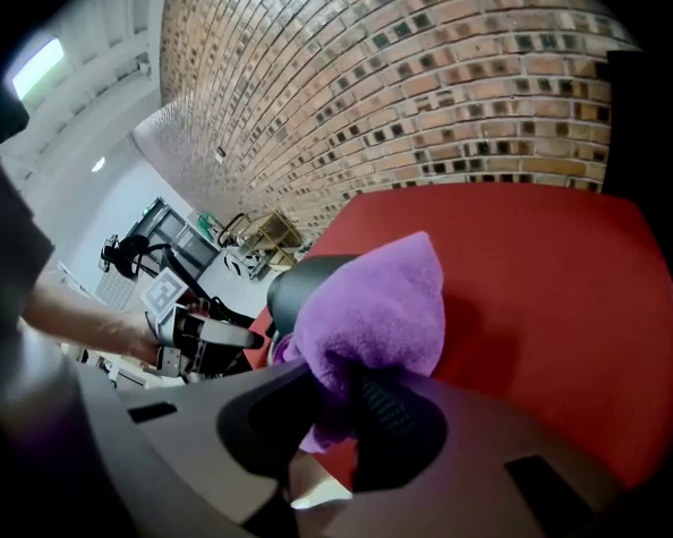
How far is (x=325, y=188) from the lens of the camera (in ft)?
3.24

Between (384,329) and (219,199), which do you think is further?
(219,199)

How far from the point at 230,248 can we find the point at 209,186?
1.09 metres

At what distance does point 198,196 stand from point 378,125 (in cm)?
410.3

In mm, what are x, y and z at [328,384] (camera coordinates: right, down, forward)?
(-5, 67, 87)

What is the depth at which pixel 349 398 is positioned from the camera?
91mm

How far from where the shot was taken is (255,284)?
2304 mm

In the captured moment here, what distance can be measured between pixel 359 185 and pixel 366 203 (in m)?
0.40

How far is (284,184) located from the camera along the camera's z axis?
3.801 ft

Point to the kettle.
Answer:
(298, 284)

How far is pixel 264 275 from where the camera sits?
2316mm

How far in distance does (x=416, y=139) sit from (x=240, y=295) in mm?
2685

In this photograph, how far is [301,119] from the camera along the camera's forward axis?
0.65 meters

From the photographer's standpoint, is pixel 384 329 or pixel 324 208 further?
pixel 324 208

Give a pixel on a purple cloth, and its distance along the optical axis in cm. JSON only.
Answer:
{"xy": [372, 314], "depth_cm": 9.6}

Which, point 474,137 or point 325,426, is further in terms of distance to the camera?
point 474,137

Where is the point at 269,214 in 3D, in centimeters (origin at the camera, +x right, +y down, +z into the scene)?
(-67.7, -54.9, 161.1)

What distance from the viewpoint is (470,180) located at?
493 millimetres

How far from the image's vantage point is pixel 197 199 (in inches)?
129.62
